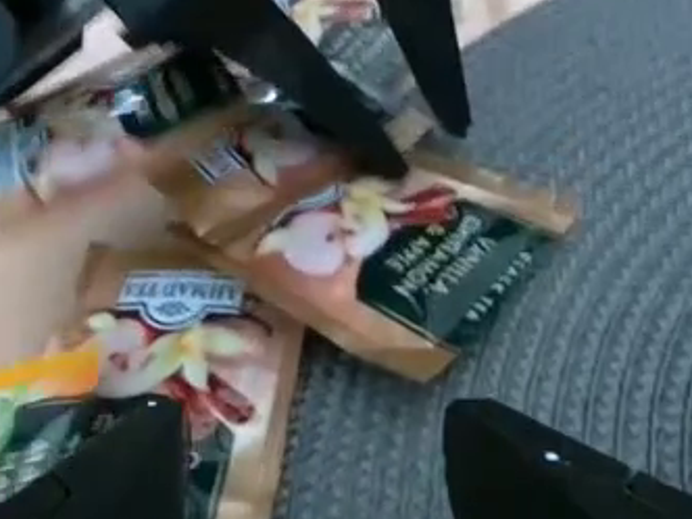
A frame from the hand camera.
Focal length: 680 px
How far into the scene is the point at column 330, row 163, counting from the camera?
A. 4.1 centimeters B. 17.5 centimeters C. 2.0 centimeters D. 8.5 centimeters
B
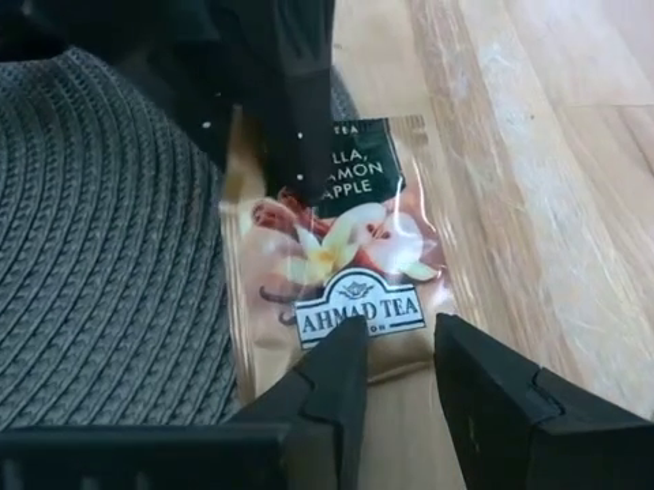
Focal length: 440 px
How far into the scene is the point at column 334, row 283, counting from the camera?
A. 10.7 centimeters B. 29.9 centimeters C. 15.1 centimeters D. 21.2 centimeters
A
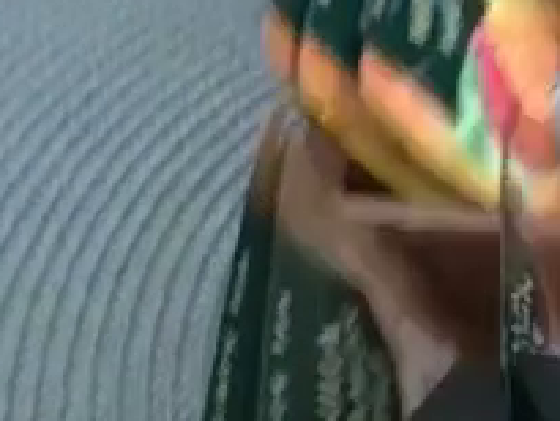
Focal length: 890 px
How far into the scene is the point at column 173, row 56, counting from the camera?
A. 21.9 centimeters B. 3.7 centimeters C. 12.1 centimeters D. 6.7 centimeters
A
